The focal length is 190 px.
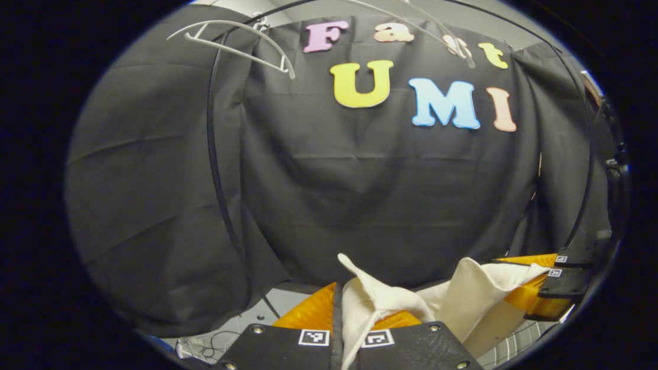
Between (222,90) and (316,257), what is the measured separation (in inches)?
42.60

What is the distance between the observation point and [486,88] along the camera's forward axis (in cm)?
58.1

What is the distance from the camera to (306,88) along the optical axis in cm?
81.1

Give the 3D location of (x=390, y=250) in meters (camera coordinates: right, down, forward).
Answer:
(0.276, 0.340, 0.784)

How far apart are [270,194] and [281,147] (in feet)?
0.852

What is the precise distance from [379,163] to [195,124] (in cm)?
84.7

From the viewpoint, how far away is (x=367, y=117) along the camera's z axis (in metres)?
0.770

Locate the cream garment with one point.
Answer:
(382, 302)

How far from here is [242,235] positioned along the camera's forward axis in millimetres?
862

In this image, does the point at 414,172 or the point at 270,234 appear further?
the point at 270,234

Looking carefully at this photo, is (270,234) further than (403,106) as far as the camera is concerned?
Yes

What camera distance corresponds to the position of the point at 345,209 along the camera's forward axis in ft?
2.699

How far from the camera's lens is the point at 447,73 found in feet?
2.145

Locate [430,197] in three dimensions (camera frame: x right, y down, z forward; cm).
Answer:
(42.6, 5.7, 71.4)

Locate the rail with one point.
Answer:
[211, 150]

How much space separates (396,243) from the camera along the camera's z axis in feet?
2.535

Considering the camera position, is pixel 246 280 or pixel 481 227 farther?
pixel 246 280

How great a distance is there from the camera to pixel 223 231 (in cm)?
78.8

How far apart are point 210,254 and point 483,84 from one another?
1640 mm
